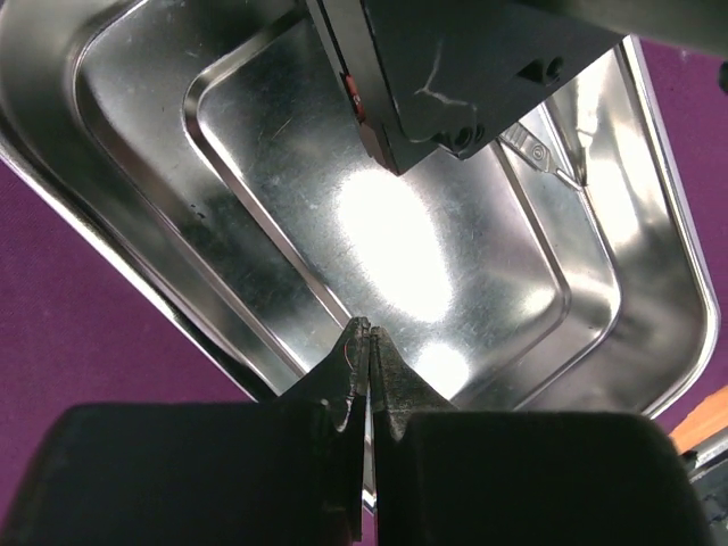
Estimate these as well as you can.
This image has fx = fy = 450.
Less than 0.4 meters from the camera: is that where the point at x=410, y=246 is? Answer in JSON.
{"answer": true}
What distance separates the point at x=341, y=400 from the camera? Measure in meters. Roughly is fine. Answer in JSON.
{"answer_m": 0.08}
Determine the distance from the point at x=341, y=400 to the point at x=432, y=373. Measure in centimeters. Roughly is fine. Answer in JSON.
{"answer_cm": 13}
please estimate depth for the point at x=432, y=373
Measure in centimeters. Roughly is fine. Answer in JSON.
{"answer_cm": 20}
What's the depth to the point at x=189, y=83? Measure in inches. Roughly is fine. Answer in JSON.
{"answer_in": 5}
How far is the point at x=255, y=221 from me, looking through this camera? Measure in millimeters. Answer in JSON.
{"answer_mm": 159}
